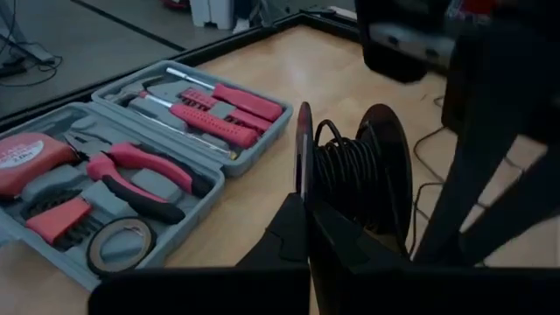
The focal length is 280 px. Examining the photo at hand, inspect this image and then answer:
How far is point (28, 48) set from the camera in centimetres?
201.3

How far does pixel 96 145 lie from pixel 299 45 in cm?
38.7

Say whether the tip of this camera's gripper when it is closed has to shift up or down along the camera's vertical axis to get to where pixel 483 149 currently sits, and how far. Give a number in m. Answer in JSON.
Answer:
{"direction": "up", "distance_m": 0.023}

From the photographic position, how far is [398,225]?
0.116 m

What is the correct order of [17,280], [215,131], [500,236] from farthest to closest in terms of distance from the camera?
1. [215,131]
2. [17,280]
3. [500,236]

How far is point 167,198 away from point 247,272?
0.219m

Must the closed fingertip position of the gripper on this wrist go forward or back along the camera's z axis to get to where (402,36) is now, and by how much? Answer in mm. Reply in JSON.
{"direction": "forward", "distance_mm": 25}

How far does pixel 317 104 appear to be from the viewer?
0.385m

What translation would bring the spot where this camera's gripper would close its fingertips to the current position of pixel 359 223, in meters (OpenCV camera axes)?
(0.024, 0.009, 0.014)

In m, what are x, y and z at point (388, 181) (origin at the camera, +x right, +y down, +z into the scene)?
(0.046, 0.009, 0.122)

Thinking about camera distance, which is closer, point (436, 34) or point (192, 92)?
point (436, 34)

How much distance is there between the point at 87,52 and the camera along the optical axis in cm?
209.8

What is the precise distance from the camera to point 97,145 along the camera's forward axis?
26.3cm

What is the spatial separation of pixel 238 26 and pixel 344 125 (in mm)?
2484

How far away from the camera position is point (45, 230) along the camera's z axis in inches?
7.87

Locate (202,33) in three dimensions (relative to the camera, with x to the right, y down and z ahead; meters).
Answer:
(-0.705, -1.124, 2.509)

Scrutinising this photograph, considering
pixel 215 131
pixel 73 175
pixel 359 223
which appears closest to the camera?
pixel 359 223

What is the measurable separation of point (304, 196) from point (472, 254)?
0.055m

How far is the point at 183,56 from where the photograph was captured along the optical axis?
16.30 inches

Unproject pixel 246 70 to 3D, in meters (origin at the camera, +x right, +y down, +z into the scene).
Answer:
(-0.055, -0.139, 0.439)

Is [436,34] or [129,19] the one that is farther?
[129,19]

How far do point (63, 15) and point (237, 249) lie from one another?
3328mm

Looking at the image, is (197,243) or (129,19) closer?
(197,243)

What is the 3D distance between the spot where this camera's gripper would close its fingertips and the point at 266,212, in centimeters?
14.6

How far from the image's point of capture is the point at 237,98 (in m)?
0.337

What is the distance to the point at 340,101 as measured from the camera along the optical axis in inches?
15.60

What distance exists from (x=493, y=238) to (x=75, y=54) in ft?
8.661
